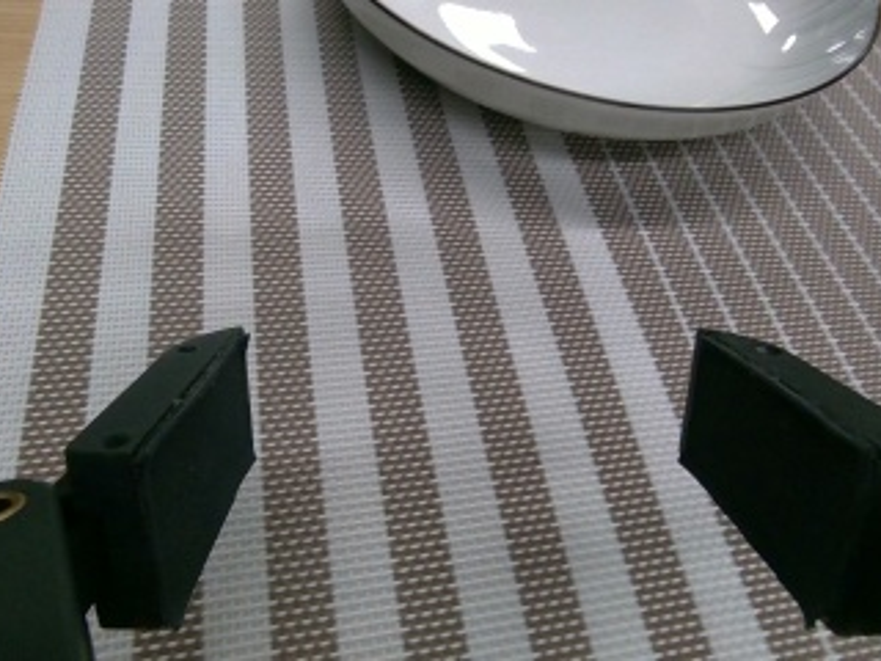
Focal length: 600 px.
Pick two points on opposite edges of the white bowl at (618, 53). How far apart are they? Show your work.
Real span ~ 11.4 cm
Edge pixels: (419, 70), (852, 70)
Span in the image = 852 - 419 = 433 px
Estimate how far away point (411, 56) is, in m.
0.162
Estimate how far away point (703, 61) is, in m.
0.196
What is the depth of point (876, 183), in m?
0.183
